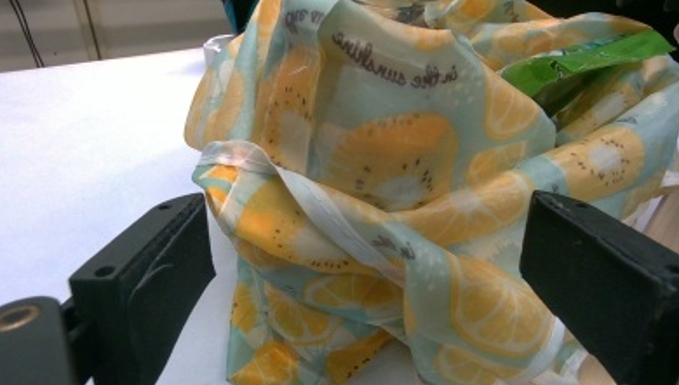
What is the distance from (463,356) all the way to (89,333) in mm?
109

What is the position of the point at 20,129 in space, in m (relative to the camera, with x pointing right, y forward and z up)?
(-0.255, 0.292, 0.050)

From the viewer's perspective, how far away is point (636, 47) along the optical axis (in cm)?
19.6

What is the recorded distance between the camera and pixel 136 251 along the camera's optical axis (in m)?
0.069

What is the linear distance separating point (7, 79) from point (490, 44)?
1.419ft

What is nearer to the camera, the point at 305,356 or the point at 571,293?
the point at 571,293

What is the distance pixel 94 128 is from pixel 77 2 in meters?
1.274

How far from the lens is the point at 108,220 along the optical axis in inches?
9.00

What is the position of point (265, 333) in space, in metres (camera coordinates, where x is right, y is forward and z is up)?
(-0.034, 0.176, -0.066)

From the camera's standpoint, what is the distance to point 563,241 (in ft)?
0.261

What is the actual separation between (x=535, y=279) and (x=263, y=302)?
0.115 m

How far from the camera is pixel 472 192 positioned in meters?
0.126

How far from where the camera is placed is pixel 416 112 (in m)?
0.103

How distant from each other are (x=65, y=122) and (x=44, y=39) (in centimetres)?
125.3

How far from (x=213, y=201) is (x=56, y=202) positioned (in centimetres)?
19.2

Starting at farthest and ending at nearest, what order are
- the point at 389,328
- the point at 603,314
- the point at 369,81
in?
the point at 389,328, the point at 369,81, the point at 603,314

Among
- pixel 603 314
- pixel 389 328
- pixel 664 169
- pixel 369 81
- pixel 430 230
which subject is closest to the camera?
pixel 603 314

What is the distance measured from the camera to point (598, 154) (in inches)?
5.92

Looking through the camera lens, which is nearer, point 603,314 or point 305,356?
point 603,314

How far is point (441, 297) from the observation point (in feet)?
0.363

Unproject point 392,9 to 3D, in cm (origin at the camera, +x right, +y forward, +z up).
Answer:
(1.5, 10.4, 5.1)

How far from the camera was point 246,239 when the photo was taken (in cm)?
11.0

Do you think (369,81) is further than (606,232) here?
Yes
